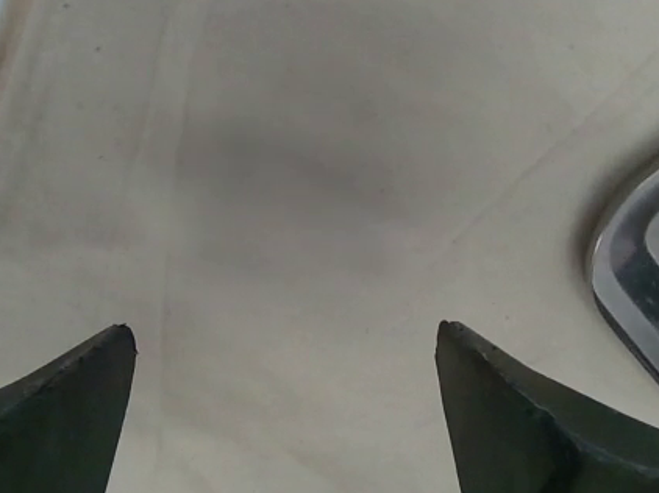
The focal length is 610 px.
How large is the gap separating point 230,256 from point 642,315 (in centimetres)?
13.1

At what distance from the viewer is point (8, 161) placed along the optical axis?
6.55 inches

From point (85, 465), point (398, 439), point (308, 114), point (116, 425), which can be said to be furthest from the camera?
point (398, 439)

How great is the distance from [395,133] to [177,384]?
0.115 meters

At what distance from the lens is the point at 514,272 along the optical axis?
0.614 ft

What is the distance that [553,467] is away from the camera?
0.081 m

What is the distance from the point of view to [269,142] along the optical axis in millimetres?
165

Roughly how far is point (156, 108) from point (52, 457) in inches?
3.67

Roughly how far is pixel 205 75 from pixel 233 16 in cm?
1.7

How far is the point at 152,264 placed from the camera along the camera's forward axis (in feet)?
0.606

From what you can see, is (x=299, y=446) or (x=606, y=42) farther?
(x=299, y=446)

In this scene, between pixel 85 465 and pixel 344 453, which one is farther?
pixel 344 453

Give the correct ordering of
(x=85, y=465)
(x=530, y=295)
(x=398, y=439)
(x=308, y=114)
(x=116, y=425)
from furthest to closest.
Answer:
(x=398, y=439)
(x=530, y=295)
(x=308, y=114)
(x=116, y=425)
(x=85, y=465)

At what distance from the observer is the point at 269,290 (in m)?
0.190

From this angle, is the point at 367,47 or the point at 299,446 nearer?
the point at 367,47

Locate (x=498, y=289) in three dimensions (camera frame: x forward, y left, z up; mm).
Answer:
(190, -53, -13)

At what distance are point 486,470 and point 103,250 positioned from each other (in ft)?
0.414

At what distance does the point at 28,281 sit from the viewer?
0.187 metres

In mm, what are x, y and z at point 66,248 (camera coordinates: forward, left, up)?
(181, 79, -1)

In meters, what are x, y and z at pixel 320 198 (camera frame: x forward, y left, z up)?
(0.174, 0.003, 0.014)

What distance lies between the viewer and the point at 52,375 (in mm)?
108

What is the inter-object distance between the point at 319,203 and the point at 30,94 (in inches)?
3.25

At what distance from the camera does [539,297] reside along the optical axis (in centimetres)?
19.1
